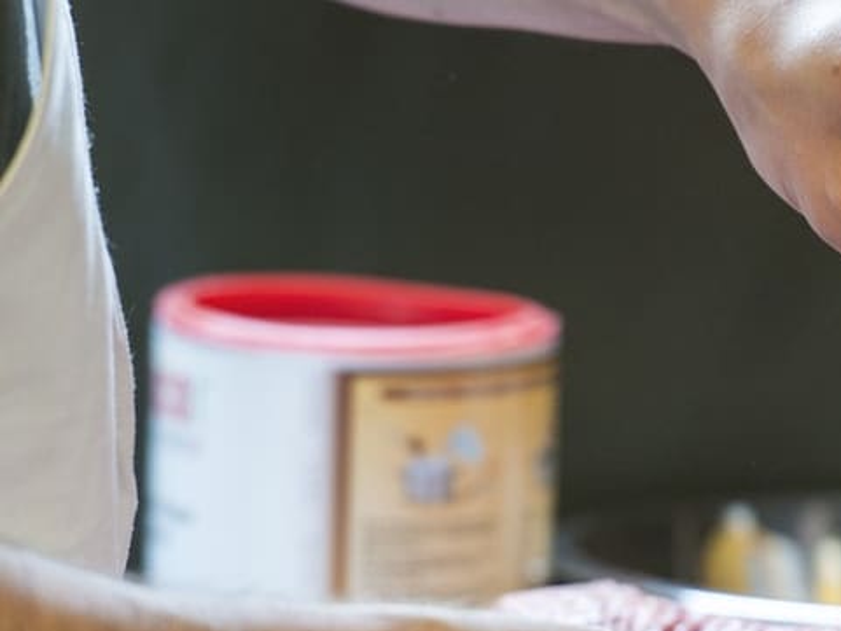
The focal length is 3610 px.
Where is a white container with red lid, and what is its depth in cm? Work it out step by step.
Location: (350, 439)
Edge pixels: (147, 432), (553, 446)
Span in pixels = √((553 - 147)² + (446 - 432)²) = 406 px
True span ≈ 15.7 cm
Distance from the camera = focal length × true span / span in pixels = 3610 × 15.7 / 406 = 139.6 cm
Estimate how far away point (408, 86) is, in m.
1.52
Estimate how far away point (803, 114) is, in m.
1.02
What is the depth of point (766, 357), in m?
1.56
